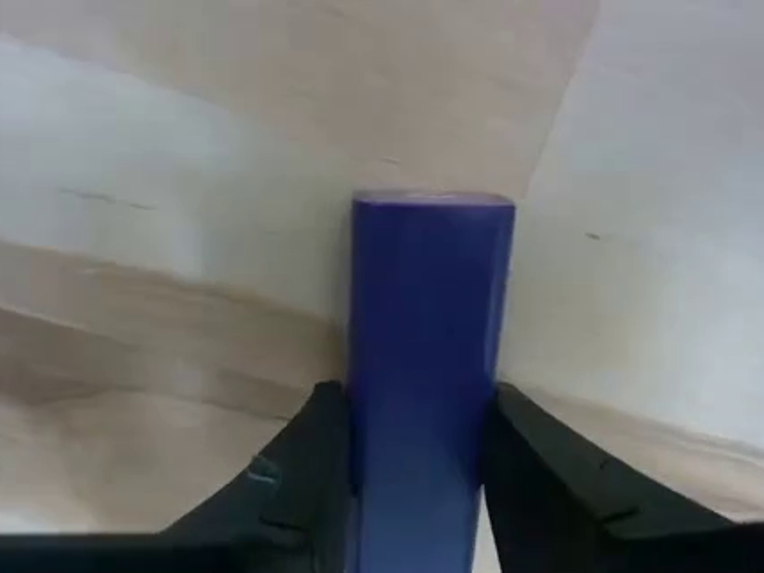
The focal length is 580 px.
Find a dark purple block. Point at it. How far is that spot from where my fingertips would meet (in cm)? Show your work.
Where the fingertips would meet: pixel (425, 416), depth ≈ 10.9 cm
Dark purple block: pixel (430, 237), depth ≈ 8.6 cm
Forward = object depth - fingertip depth = 8.6 - 10.9 = -2.3 cm
Right of the fingertips ≈ -0.1 cm
Down from the fingertips ≈ -3.0 cm
Distance = sqrt(forward^2 + right^2 + down^2) = sqrt((-2.3)^2 + (-0.1)^2 + (-3.0)^2) = 3.8 cm
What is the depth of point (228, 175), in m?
0.09
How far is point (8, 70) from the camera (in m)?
0.08
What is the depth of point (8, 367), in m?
0.10
